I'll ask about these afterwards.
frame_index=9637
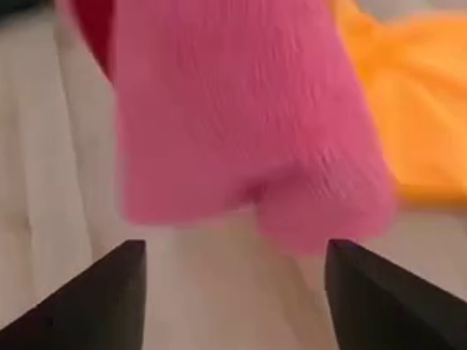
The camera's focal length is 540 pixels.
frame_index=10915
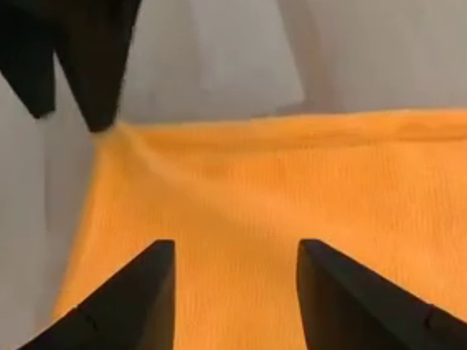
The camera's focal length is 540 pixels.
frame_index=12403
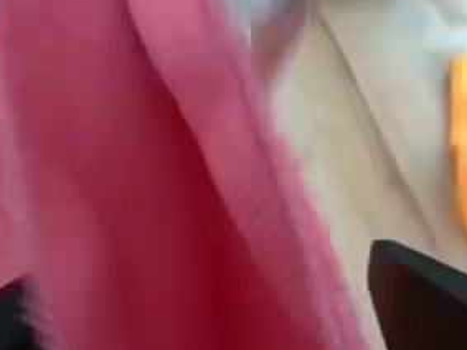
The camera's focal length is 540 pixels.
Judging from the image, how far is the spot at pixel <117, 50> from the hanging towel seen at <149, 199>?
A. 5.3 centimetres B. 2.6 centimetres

B. 2.6 centimetres

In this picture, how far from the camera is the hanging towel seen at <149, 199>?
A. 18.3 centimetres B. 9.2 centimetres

B. 9.2 centimetres

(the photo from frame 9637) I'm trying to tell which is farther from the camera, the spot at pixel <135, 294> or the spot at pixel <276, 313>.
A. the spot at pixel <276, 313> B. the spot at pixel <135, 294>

A. the spot at pixel <276, 313>

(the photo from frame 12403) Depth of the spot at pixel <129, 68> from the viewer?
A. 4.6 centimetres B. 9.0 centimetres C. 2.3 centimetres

B. 9.0 centimetres

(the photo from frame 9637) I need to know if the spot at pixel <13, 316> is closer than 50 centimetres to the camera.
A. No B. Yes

B. Yes

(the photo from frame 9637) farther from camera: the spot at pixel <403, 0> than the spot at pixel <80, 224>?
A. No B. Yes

B. Yes

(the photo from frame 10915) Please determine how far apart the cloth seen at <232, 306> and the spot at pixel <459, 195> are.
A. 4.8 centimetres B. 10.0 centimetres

B. 10.0 centimetres

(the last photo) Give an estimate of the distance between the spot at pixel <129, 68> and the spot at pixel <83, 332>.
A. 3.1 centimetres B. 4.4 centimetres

B. 4.4 centimetres

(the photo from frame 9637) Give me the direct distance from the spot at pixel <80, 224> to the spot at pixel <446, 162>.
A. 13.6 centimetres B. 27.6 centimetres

B. 27.6 centimetres

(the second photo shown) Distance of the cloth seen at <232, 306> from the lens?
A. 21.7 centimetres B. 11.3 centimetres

A. 21.7 centimetres

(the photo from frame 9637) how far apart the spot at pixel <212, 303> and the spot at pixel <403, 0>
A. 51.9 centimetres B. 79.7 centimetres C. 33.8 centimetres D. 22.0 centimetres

C. 33.8 centimetres

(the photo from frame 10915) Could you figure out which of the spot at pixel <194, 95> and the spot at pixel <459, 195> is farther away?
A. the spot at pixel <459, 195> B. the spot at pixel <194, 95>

B. the spot at pixel <194, 95>

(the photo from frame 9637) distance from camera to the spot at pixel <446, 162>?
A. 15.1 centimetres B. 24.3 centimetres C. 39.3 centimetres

C. 39.3 centimetres

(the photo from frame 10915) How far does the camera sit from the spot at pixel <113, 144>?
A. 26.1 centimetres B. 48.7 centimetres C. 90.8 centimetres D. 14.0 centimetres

A. 26.1 centimetres

